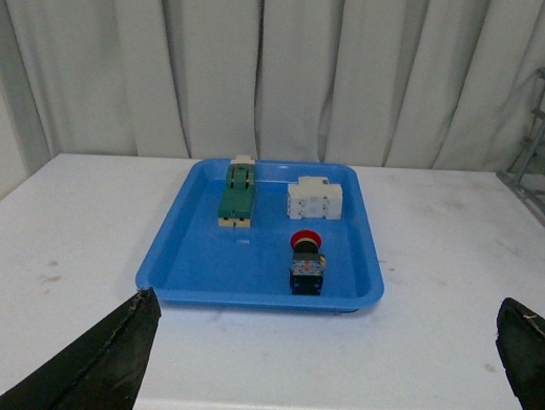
Operator: checking depth order, point (x=321, y=318) or point (x=380, y=152) nearer the camera?
Robot: Point (x=321, y=318).
Operator: In terms of distance to the camera, which is greater: point (x=109, y=275) or point (x=155, y=180)?
Robot: Point (x=155, y=180).
Operator: Let me know the depth of point (x=447, y=124).
Robot: 69 cm.
Operator: What's the camera's distance to point (x=309, y=340)?
Robot: 42 cm.
